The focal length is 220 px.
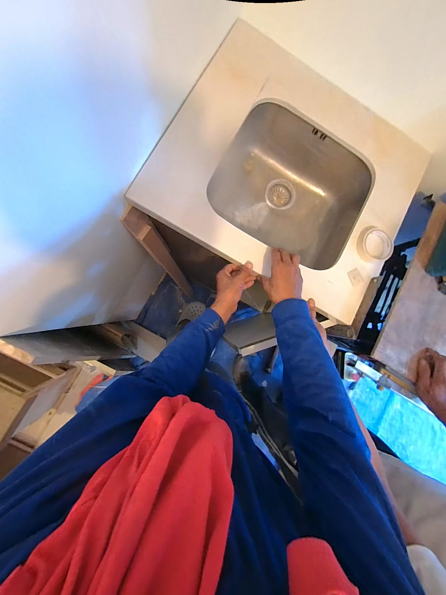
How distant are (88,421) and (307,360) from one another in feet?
1.092

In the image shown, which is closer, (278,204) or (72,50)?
(72,50)

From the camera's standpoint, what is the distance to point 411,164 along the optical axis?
0.632 meters

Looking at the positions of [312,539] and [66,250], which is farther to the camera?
[66,250]

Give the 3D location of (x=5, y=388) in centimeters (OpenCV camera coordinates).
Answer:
(-84.8, 35.7, 84.3)

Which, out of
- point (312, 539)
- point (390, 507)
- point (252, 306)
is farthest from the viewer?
point (252, 306)

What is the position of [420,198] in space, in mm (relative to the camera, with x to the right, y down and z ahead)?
(680, -341, 741)

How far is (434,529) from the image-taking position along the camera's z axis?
1.165 ft

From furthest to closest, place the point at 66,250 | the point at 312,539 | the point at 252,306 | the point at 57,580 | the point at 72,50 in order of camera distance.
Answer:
the point at 252,306, the point at 66,250, the point at 72,50, the point at 312,539, the point at 57,580

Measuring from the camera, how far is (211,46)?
567mm

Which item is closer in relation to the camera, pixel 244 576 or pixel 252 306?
pixel 244 576

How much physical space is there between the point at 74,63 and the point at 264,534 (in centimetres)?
62.4

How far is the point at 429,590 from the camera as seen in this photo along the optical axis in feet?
0.829

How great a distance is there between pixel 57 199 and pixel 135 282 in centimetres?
60.4

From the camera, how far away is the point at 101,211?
45.8cm

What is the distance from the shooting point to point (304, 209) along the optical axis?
817 millimetres

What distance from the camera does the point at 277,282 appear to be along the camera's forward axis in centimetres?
47.0

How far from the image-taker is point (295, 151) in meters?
0.807

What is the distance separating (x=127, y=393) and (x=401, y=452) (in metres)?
2.093

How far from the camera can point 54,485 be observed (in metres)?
0.176

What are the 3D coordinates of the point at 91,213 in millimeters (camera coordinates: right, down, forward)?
(-265, -168, 434)

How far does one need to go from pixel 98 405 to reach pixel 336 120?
88.2cm

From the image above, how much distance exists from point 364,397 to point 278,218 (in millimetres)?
1442
